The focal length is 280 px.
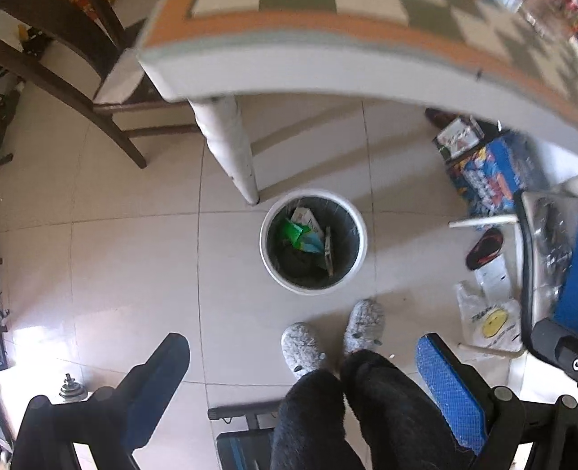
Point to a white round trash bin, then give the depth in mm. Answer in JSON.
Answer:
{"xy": [356, 223], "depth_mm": 646}

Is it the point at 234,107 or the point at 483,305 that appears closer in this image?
the point at 234,107

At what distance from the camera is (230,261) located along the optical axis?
34.76 inches

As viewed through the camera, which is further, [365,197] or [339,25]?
[365,197]

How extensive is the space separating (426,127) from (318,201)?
688 millimetres

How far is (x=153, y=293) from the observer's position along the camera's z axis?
0.857 metres

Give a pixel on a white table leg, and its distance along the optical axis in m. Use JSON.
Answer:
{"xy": [229, 142], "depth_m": 0.425}

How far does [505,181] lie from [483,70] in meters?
0.685

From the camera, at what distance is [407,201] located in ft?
3.058

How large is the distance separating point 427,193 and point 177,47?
979 millimetres

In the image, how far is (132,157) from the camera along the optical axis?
0.822 meters

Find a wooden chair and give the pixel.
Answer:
[74,23]

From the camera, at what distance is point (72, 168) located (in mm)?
909

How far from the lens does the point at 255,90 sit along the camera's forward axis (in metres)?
0.263

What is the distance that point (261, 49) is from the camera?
19.9 centimetres

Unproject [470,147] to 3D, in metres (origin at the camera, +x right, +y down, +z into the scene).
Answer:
(0.631, -0.320, 0.776)

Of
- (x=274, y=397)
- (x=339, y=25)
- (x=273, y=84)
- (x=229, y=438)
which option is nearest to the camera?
(x=339, y=25)

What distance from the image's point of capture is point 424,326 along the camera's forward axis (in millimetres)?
871

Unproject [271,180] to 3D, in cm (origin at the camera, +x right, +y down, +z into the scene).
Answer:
(-5.9, -18.6, 92.4)

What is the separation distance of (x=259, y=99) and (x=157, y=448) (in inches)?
57.13

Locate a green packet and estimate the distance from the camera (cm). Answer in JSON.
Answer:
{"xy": [293, 233], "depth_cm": 67.4}
